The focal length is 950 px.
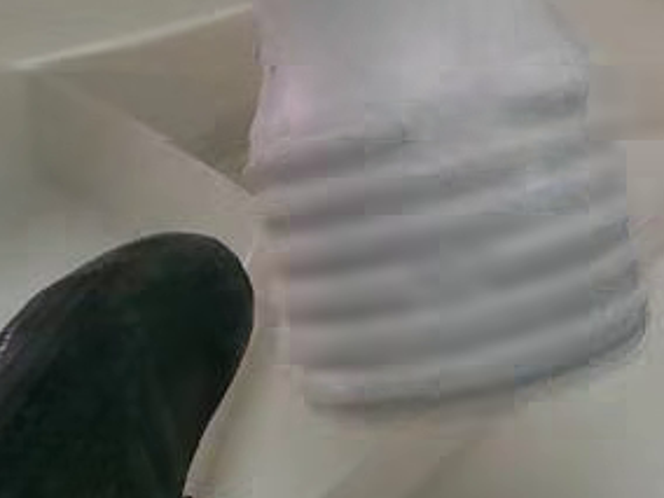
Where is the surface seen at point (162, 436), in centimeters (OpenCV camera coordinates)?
(-1.3, 1.5, 7.8)

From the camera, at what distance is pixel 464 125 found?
0.093 meters

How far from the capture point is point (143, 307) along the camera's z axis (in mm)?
83

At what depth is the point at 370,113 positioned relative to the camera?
3.74 inches

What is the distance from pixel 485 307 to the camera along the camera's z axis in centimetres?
9.2

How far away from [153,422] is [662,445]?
13.8 cm

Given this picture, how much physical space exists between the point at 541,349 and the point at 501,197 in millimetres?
15

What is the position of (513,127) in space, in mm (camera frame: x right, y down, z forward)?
(18, -12, 93)

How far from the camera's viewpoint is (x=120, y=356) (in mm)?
77

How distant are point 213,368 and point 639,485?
11.7 centimetres

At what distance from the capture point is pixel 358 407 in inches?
3.93

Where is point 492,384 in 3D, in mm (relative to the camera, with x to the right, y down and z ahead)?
(16, 13, 93)

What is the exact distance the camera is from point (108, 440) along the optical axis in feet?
0.238

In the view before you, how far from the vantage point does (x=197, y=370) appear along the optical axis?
0.086 metres

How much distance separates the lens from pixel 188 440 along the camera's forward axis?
8.2 centimetres

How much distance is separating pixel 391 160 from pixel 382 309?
0.050ft
